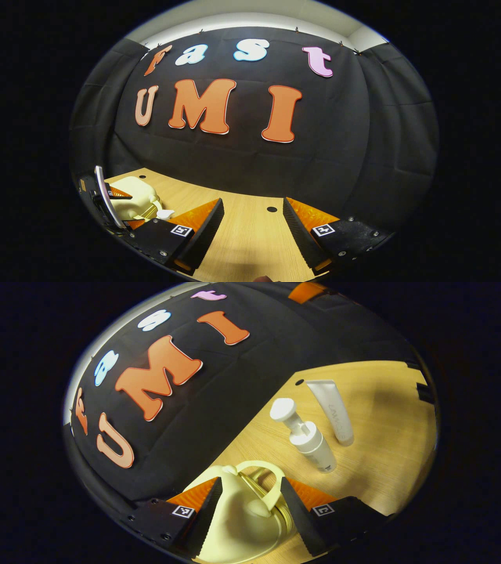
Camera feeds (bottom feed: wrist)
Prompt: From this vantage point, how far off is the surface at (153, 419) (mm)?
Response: 211 mm

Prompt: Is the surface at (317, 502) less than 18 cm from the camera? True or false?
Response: true

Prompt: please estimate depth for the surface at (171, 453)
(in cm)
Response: 24.9 cm

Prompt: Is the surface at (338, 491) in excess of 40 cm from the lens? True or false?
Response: false

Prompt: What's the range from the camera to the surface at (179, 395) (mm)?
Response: 226 mm

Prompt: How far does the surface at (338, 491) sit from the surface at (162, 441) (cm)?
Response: 39.3 cm

